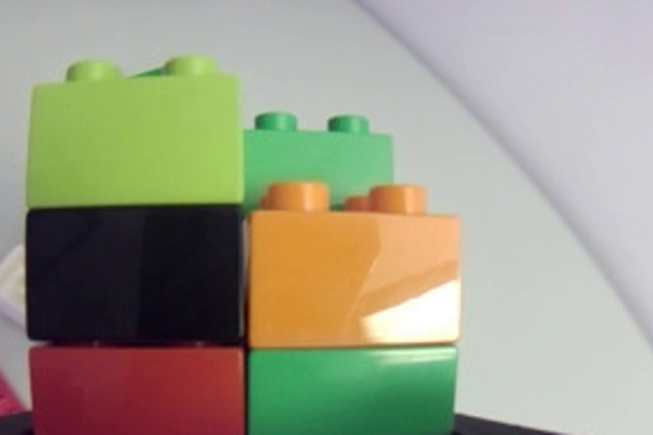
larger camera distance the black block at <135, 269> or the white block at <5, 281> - the white block
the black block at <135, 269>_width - 0.02 m
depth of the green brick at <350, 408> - 0.08 m
